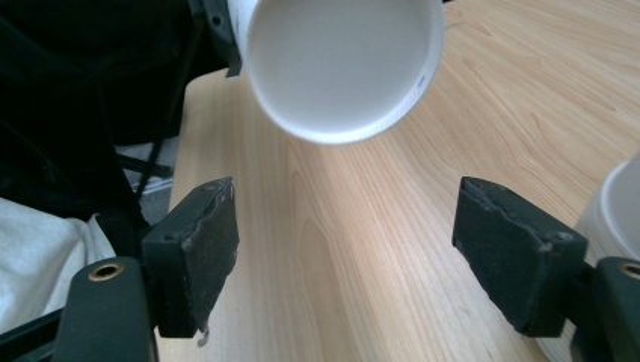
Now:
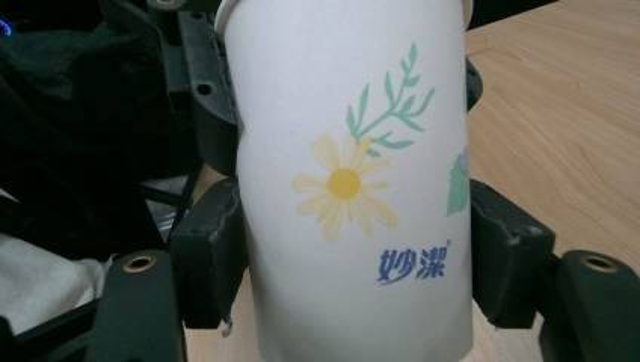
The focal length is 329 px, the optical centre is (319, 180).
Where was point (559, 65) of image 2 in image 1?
[524, 42]
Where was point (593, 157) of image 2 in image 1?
[545, 126]
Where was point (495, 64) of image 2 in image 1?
[467, 37]
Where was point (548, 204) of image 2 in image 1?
[505, 166]
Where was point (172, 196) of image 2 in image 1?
[142, 163]
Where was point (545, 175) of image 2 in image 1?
[504, 142]
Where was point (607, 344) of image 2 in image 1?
on the gripper
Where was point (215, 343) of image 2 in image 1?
hidden
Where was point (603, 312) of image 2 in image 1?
on the gripper
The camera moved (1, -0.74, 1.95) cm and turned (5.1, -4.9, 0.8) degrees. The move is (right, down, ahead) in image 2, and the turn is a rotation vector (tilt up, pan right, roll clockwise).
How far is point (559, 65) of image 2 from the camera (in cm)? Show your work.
Match in image 1: (524, 42)
Lens distortion: small
Corrected for the turn = (524, 42) rotated by (-5.1, 4.9, -0.8) degrees = (556, 65)
Shift in x = 556 - 559 = -3 px, too small to triangulate
Depth by eye ~ 35.6 cm
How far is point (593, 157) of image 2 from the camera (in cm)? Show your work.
Match in image 1: (545, 126)
Lens distortion: small
Corrected for the turn = (545, 126) rotated by (-5.1, 4.9, -0.8) degrees = (585, 150)
Shift in x = 585 - 593 = -8 px, too small to triangulate
Depth by eye ~ 25.3 cm
